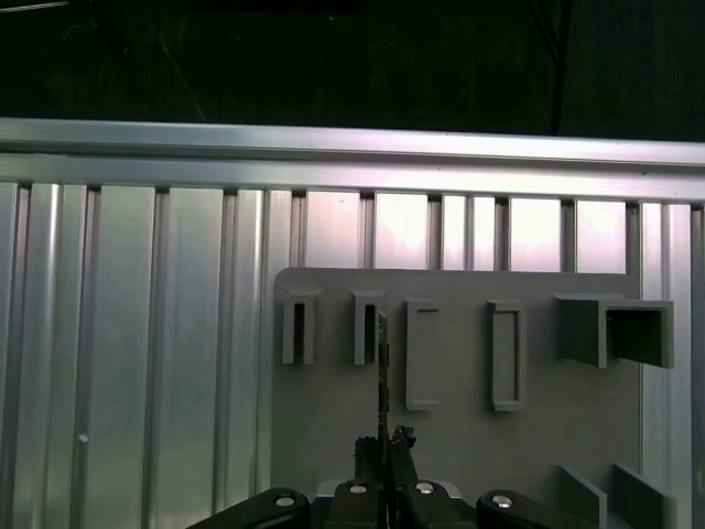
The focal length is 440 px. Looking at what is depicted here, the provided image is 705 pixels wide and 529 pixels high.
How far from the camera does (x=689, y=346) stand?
255 millimetres

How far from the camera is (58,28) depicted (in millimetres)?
1038

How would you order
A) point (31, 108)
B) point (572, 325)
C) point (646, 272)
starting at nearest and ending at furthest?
point (572, 325)
point (646, 272)
point (31, 108)

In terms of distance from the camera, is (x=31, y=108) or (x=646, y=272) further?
(x=31, y=108)

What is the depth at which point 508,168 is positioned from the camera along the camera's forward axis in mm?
258

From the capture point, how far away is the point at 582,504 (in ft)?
0.719

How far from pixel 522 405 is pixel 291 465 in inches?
5.14

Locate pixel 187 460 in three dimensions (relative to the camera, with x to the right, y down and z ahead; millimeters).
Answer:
(-92, 108, 246)

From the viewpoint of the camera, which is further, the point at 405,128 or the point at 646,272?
the point at 405,128

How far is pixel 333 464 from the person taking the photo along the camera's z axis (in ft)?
0.793

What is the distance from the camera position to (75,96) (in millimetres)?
1032

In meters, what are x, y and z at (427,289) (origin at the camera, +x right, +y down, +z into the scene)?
(0.043, 0.011, 0.246)

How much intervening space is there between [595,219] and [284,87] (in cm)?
93.7

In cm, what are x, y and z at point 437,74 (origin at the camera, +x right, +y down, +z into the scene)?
(21.2, -47.6, 105.7)

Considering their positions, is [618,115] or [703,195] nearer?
[703,195]

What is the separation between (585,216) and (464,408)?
0.133 meters

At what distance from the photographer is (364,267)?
25.4 cm

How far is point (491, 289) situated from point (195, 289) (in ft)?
0.554

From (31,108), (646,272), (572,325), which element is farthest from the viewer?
(31,108)

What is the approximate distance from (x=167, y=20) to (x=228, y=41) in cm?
15.6

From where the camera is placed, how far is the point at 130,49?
40.96 inches

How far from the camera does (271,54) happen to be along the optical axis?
3.441 ft
